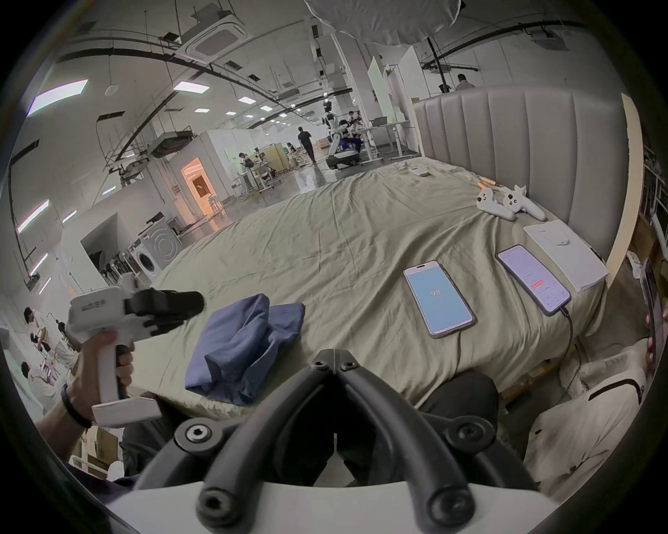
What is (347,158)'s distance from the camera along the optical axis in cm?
372.7

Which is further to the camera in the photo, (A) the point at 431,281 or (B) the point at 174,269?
(B) the point at 174,269

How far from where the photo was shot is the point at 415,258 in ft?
1.24

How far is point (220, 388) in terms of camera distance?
0.24 metres

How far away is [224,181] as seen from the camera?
6090 mm

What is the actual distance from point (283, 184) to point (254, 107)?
4.23m

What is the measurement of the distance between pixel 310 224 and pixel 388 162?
11.210ft

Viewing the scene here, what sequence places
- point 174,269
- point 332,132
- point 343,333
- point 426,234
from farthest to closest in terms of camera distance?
point 332,132 > point 174,269 > point 426,234 > point 343,333

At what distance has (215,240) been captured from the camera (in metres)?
1.04

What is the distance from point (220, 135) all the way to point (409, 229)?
8.34 meters

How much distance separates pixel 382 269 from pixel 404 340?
0.16m

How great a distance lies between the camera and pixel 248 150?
250.09 inches

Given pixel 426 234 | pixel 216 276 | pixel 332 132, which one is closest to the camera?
pixel 426 234

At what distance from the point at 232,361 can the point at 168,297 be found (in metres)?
0.13

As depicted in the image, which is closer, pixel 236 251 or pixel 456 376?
pixel 456 376

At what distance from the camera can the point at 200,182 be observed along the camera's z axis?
19.660 ft

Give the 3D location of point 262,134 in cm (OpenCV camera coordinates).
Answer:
(-275.6, -511.1, 619.5)

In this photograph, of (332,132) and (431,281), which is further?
(332,132)

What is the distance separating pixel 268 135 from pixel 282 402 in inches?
331.70

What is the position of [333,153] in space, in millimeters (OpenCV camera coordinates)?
(-25, -2432, 3797)

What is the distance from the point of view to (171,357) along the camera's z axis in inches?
14.31

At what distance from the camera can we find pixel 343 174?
342.1cm

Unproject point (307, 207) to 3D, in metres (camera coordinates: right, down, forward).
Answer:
(-0.123, -0.269, 0.863)
